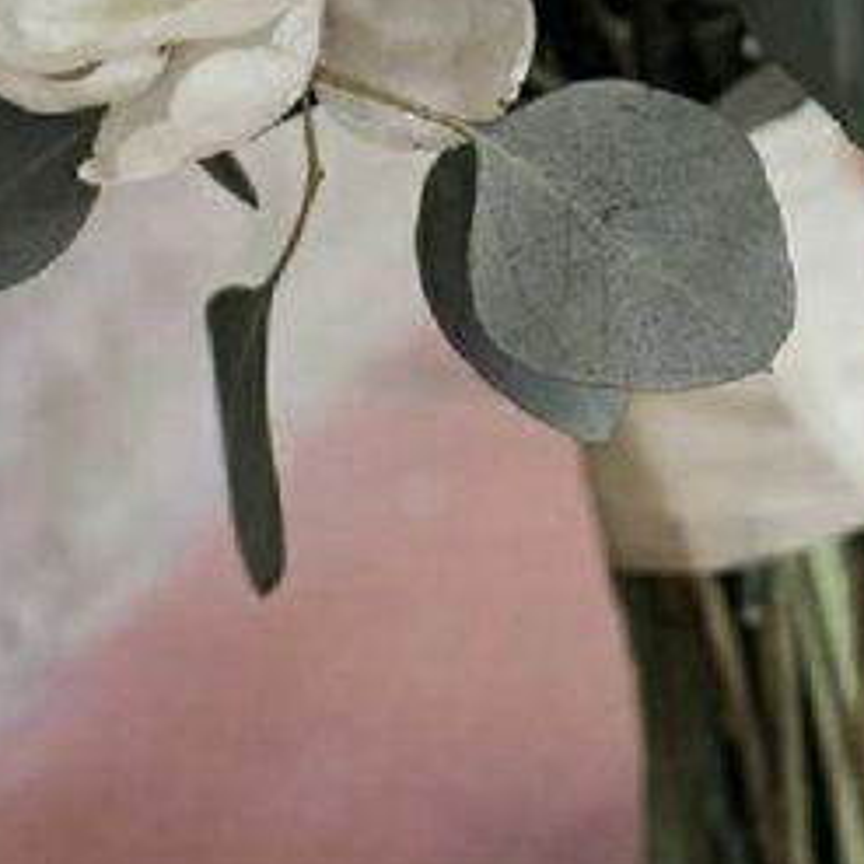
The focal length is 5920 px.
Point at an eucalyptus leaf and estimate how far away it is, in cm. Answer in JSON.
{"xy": [627, 243], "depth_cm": 94.8}
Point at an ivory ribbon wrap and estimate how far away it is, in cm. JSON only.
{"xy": [788, 411], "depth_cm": 111.0}
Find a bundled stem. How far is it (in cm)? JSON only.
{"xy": [848, 750], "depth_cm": 113.7}
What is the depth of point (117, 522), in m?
1.316
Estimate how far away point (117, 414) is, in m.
1.311
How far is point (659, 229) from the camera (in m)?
0.949
